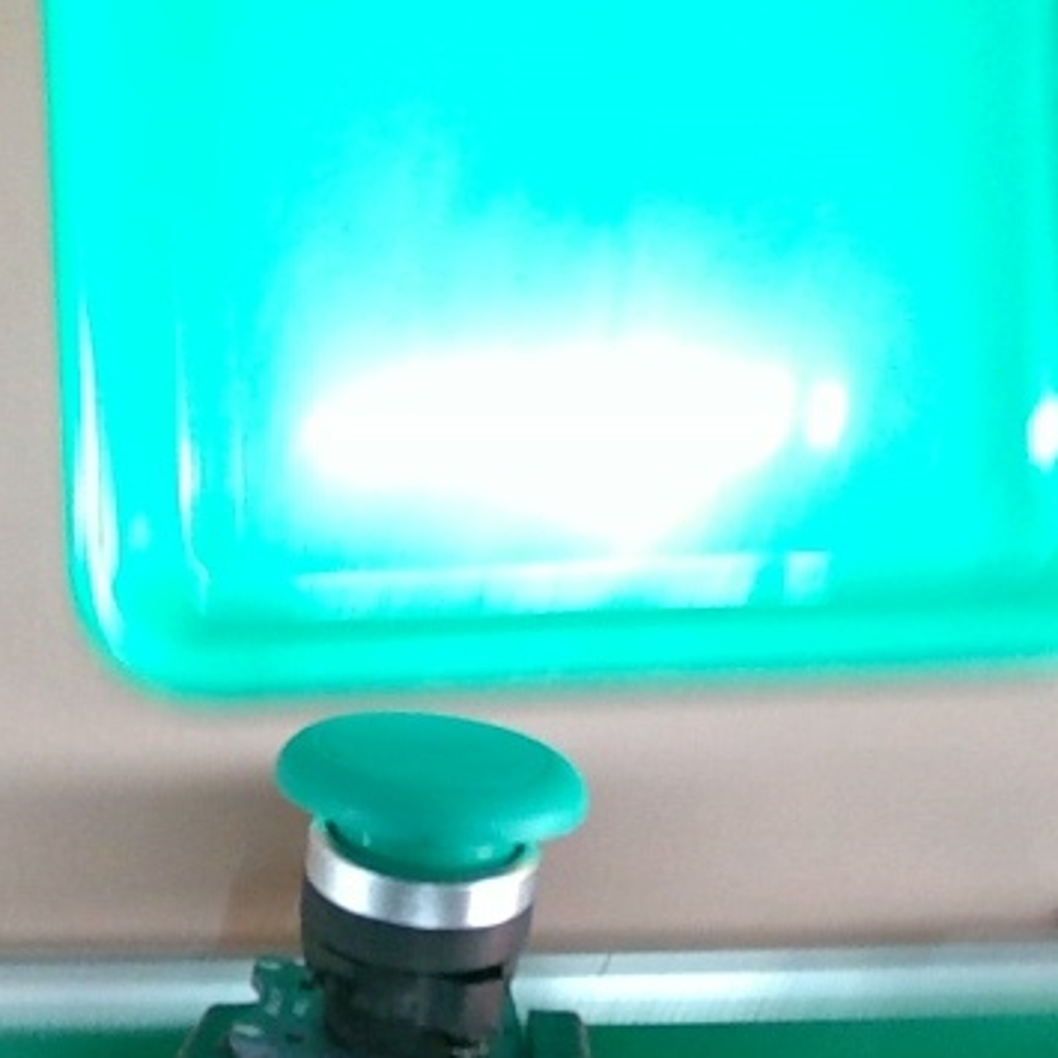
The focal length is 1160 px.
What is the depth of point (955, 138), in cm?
27.8
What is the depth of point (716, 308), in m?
0.278
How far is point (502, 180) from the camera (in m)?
0.276
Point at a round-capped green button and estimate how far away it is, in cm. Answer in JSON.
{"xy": [430, 797], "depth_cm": 13.6}
